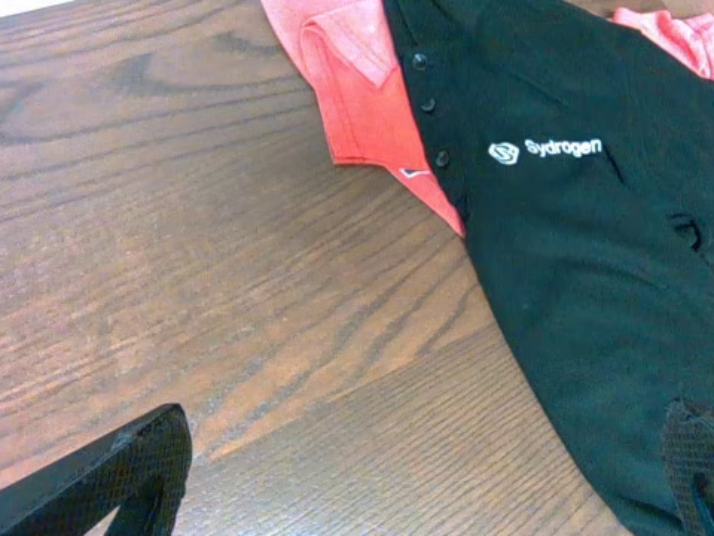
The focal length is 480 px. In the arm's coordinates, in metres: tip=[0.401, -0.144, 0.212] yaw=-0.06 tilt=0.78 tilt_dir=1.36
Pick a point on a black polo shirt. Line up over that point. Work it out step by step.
Black polo shirt: at (612, 176)
Where the gripper would land: (371, 439)
Gap right in the image ≈ 0.169 m
Gap up in the image ≈ 0.183 m
Image right, in the arm's axes = (cos(yaw), sin(yaw)) = (cos(-0.06), sin(-0.06)) = (0.998, -0.060)
Image up, in the arm's axes = (-sin(yaw), cos(yaw)) = (0.060, 0.998)
Move = gap right × image right + gap up × image up = 0.169 × (0.998, -0.060) + 0.183 × (0.060, 0.998) = (0.180, 0.172) m
New position = tip + move = (0.401, -0.144) + (0.180, 0.172) = (0.581, 0.028) m
Distance to move = √(0.180² + 0.172²) = 0.249 m
Lined up already (within 0.02 m)? 0.249 ≥ 0.02, so no
